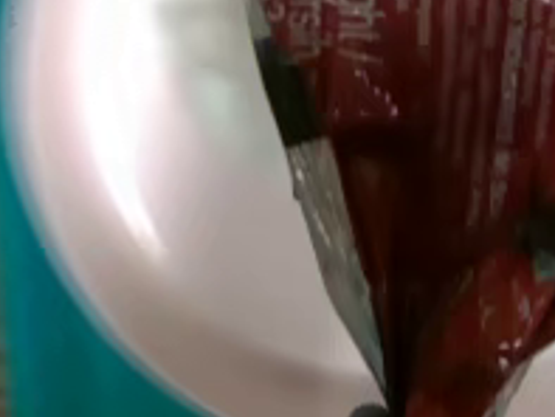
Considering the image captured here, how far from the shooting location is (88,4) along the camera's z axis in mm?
218

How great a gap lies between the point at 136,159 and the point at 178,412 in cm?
7.0

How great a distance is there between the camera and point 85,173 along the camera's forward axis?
22.7 cm

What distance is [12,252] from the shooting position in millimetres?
238

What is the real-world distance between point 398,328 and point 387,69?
25mm

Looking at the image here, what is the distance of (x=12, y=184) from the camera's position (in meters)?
0.235

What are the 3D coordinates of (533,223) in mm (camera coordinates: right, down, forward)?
(25, 2, 86)

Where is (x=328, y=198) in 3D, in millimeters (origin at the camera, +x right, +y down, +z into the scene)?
(5, -1, 90)

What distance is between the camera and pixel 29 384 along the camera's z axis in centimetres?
24.3

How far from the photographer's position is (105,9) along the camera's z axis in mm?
220

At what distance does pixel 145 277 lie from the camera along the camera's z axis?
232 mm

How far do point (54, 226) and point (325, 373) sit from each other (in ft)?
0.245

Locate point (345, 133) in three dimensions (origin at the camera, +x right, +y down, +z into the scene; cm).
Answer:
(0.7, -0.7, 8.9)

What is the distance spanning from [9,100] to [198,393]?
0.082 m

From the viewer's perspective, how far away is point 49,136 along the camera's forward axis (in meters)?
0.222

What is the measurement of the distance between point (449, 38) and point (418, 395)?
34 mm

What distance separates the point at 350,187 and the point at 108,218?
14.8cm

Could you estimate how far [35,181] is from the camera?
22.2 centimetres
